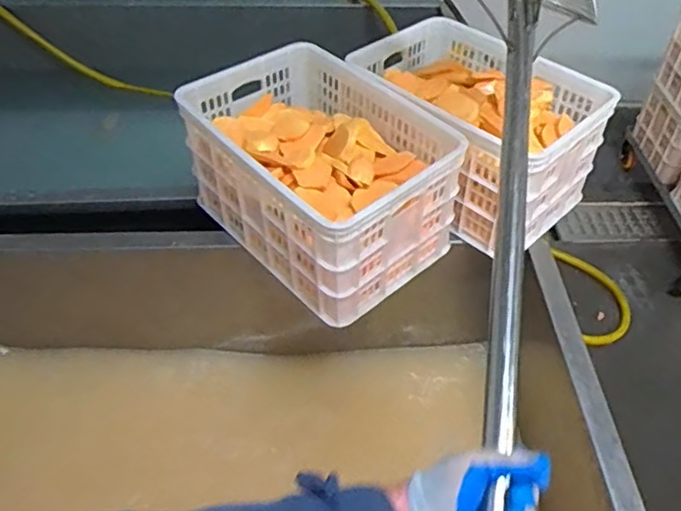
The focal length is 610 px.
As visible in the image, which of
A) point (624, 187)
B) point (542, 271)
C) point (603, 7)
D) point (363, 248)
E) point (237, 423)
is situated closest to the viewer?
point (363, 248)

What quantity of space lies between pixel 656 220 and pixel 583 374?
4.352ft

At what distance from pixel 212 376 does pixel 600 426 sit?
2.926 ft

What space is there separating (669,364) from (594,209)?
2.162 ft

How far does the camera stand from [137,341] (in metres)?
1.523

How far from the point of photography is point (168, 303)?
1.451 meters

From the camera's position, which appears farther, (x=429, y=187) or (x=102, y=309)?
(x=102, y=309)

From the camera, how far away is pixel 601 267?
6.553 feet

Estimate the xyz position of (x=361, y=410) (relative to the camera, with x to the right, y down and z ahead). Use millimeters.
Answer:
(51, 371, 1447)

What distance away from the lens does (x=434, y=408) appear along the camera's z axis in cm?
141.7

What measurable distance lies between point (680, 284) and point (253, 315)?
1.355m

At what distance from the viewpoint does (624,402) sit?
1721 millimetres

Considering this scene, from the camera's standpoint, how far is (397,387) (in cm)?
146.2

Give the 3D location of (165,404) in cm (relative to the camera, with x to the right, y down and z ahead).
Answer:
(-40.4, 34.6, 143.5)

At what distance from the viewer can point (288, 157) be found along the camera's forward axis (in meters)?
1.211

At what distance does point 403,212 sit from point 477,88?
440 millimetres

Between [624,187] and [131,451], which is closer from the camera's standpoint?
[131,451]

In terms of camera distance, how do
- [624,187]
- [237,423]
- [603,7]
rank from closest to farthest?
[237,423], [624,187], [603,7]

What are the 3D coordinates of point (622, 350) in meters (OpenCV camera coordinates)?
(0.872, 0.294, 1.818)

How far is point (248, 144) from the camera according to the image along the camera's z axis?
1257 millimetres

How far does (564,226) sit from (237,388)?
1.305 meters

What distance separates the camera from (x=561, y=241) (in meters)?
2.088

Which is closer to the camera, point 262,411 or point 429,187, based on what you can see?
point 429,187
